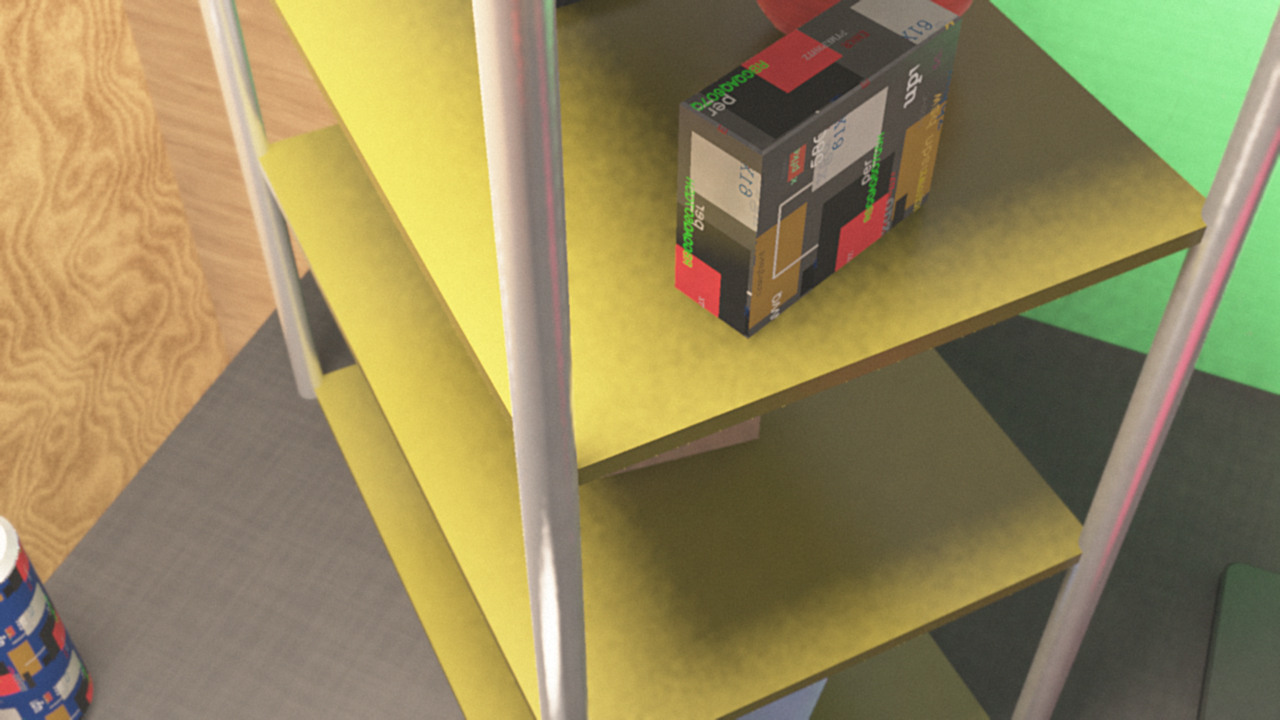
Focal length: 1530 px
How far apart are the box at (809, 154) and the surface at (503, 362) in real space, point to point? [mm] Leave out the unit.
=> 105
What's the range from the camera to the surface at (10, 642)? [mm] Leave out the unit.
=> 689
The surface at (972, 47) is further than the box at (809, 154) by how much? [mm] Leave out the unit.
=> 127
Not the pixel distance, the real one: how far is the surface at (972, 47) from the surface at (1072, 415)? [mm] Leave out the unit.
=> 412
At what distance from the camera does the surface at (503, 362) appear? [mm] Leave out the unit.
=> 437
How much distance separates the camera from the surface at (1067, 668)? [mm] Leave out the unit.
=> 670
